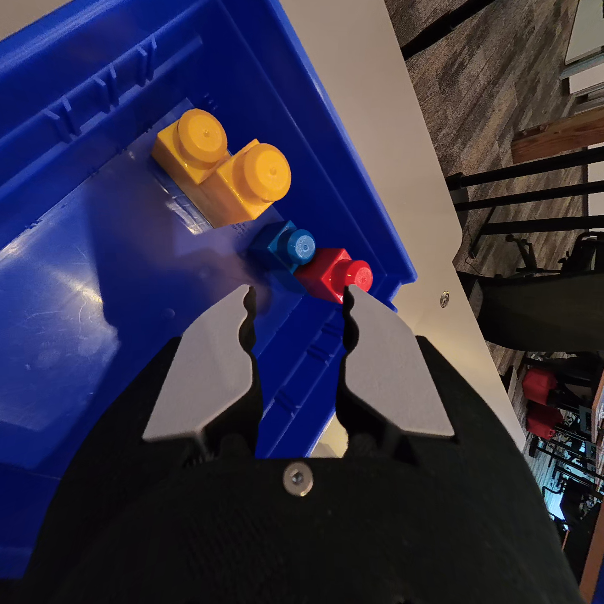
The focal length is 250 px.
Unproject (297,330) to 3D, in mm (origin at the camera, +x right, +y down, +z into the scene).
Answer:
(-4, 28, 243)

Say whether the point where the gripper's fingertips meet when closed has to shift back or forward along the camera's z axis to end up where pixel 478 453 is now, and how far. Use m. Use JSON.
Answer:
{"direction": "back", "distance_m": 0.087}

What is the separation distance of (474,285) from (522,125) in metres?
2.524

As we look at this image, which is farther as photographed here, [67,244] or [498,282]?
[498,282]

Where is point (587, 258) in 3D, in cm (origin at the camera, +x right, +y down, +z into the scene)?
(226.0, -34.5, 200.8)

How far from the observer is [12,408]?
15.7 centimetres

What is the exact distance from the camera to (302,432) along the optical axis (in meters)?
0.179

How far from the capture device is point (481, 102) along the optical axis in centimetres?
176.3

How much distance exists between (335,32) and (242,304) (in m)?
0.298

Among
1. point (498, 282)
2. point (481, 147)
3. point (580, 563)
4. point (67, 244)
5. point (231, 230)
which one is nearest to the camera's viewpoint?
point (67, 244)

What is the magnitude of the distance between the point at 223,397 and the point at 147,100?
17.0cm

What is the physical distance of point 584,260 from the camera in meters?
2.012

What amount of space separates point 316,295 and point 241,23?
168mm

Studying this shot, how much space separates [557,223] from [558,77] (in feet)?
6.885

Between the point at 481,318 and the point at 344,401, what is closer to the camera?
the point at 344,401

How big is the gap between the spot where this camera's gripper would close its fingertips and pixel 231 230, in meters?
0.107

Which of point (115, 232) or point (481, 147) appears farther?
point (481, 147)

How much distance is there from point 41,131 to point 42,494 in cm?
21.1

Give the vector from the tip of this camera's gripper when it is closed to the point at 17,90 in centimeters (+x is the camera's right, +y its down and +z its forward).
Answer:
(-8.8, -6.0, -6.6)

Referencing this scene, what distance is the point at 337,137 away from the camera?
0.146 meters

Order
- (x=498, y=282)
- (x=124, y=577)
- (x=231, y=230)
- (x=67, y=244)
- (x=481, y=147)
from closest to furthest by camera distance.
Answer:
(x=124, y=577) → (x=67, y=244) → (x=231, y=230) → (x=498, y=282) → (x=481, y=147)

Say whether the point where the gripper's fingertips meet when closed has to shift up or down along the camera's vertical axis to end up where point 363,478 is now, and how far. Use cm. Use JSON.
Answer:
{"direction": "down", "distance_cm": 4.2}

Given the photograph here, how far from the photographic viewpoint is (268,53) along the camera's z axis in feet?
0.420

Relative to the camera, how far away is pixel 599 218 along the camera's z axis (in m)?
1.554

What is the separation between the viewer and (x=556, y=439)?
12.985ft

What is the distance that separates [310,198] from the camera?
0.650ft

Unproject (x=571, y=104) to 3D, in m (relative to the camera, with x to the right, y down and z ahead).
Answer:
(3.060, -2.236, 2.874)
